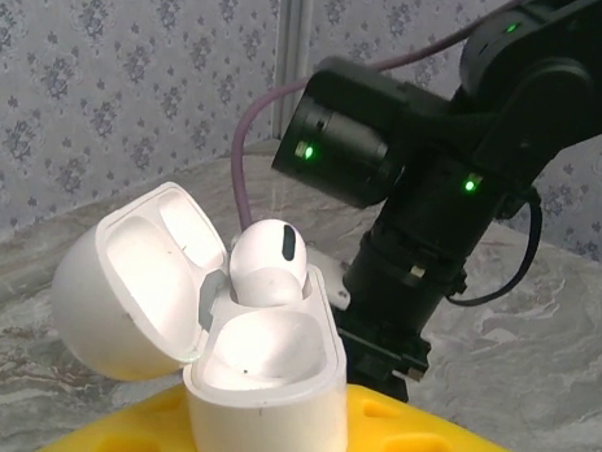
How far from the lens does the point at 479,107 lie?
0.24 meters

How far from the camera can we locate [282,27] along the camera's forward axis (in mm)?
877

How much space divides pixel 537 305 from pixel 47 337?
50.3 cm

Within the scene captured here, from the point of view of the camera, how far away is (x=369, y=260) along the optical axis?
299 mm

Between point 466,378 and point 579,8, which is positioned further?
point 466,378

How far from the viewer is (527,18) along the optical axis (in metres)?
0.24

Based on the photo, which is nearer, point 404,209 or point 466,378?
point 404,209

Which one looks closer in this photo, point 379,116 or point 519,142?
point 519,142

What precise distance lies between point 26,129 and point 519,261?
0.62 metres

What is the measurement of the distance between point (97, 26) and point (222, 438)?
663 mm

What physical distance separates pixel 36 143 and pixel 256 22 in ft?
1.35

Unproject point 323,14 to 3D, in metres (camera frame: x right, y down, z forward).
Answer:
(0.037, -0.353, 0.856)

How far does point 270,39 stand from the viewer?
0.87m

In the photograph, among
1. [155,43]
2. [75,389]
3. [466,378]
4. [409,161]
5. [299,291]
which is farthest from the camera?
[155,43]

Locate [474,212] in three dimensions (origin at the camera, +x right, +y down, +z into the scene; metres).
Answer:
(0.090, -0.007, 0.272)

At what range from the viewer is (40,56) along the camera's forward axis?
0.57 metres

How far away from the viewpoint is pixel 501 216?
28.5cm

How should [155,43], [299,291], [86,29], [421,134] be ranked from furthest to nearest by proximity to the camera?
[155,43] > [86,29] > [421,134] > [299,291]

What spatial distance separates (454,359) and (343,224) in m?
0.25

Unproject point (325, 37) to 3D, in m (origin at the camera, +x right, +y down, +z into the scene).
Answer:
(0.040, -0.321, 0.870)

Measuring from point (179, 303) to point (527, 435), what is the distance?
1.408 ft

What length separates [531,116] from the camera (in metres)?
0.23

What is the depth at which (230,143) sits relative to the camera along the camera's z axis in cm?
88.6
